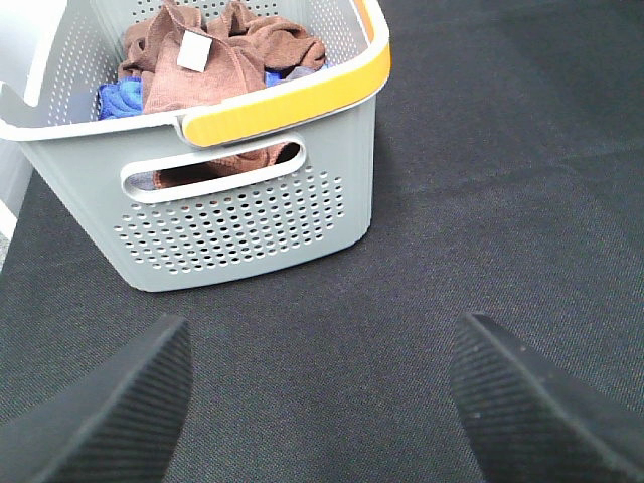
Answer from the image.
Prompt: Is the blue cloth @ (121, 98) farther from the camera than the grey perforated basket @ (253, 216), or is it the other way around?
Response: the blue cloth

Prompt: which of the towel @ (216, 61) and pixel (195, 165) does the camera see from farther away
Response: the towel @ (216, 61)

Prompt: Work out how far pixel (41, 424) is from the camera's viewpoint. Give it in centimeters.
Response: about 7.3 centimetres

Prompt: What's the depth to pixel (209, 38)? Give it in centimeters.
Response: about 48.8 centimetres

Prompt: Which of these two is further from the camera: pixel (441, 223), pixel (508, 348)?
Response: pixel (441, 223)

Prompt: Let me check the distance from pixel (195, 165) to the grey perforated basket @ (253, 216). Give it in centimeters.
Response: about 5.8 centimetres

